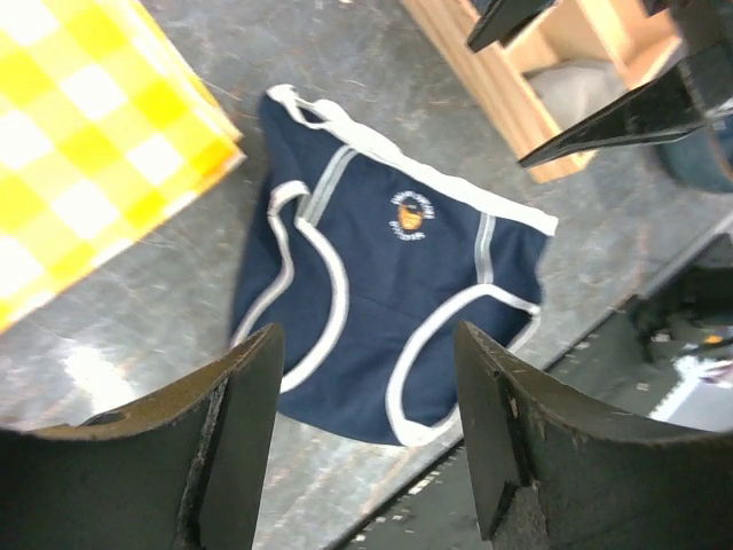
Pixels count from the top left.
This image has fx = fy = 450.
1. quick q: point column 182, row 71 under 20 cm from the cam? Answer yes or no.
no
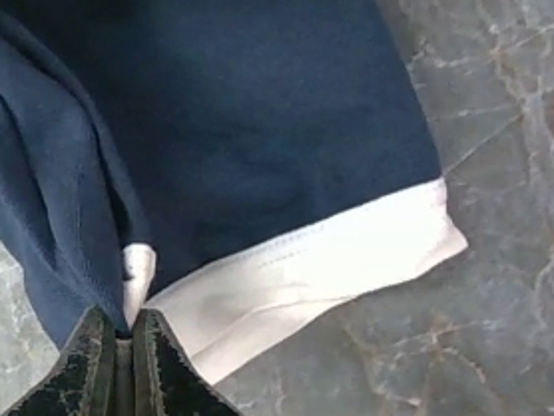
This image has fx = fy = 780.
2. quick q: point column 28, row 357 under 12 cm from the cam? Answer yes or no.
no
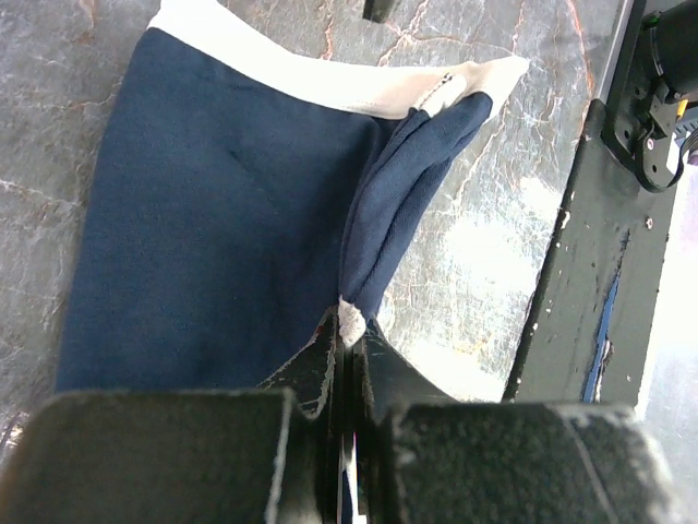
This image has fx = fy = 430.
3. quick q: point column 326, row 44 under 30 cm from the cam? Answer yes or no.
yes
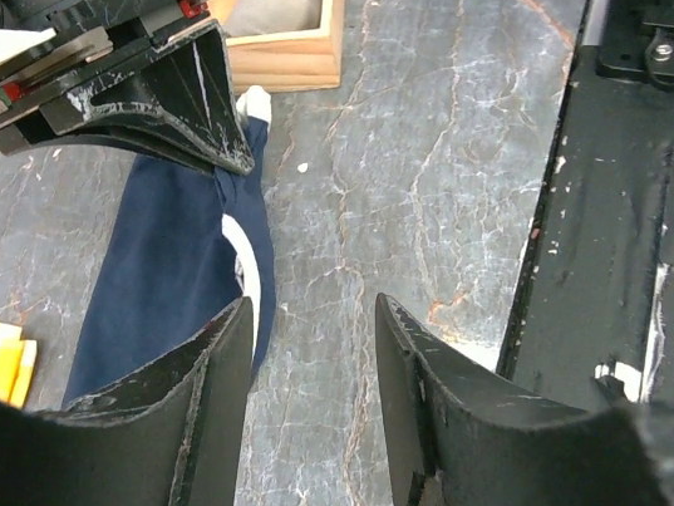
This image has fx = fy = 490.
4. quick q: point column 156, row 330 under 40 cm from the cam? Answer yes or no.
yes
